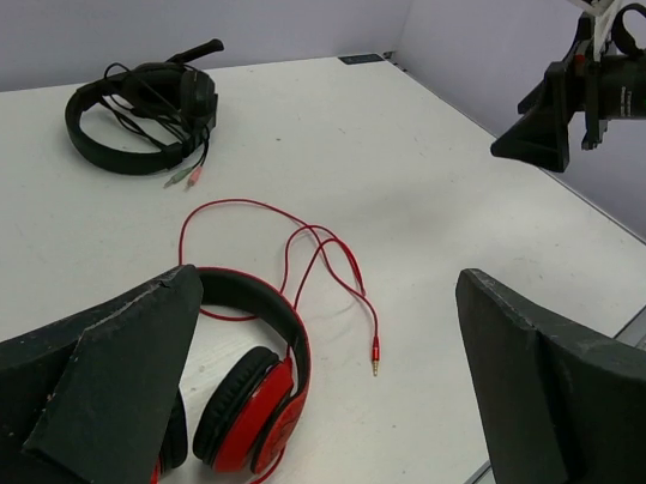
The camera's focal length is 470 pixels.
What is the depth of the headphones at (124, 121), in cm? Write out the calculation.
Actual size ≈ 18.3 cm
Edges: (69, 135), (217, 99)
Apparent size = sqrt((217 - 69)^2 + (135 - 99)^2) = 152 px
Depth = focal length * actual size / apparent size = 470 * 18.3 / 152 = 56.6 cm
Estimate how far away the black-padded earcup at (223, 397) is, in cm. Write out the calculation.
Actual size ≈ 2.3 cm
Edges: (214, 391), (241, 409)
Apparent size = sqrt((241 - 214)^2 + (409 - 391)^2) = 32 px
Depth = focal length * actual size / apparent size = 470 * 2.3 / 32 = 33.8 cm
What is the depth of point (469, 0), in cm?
89.5
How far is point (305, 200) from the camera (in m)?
0.606
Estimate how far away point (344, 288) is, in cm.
51.5
